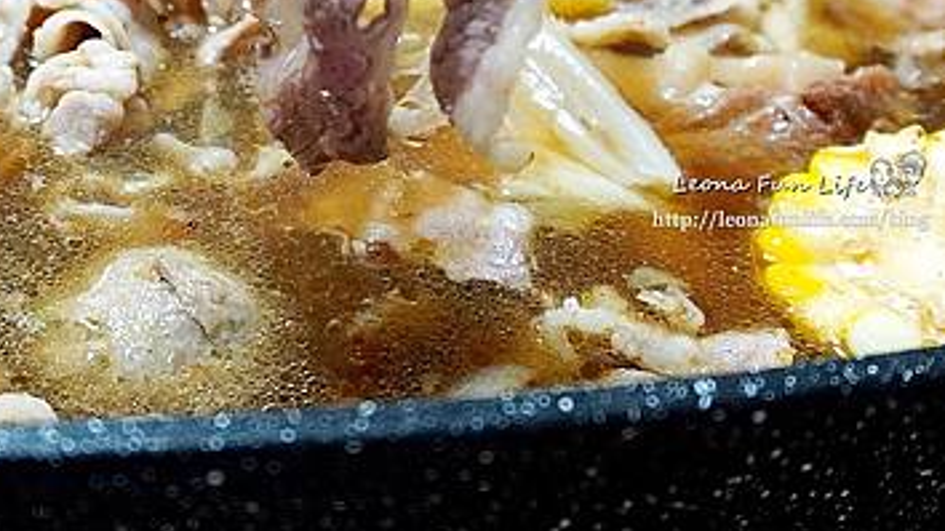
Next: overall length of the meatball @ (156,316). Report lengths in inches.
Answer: ~1.4 in
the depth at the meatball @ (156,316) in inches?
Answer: ~17.4 in
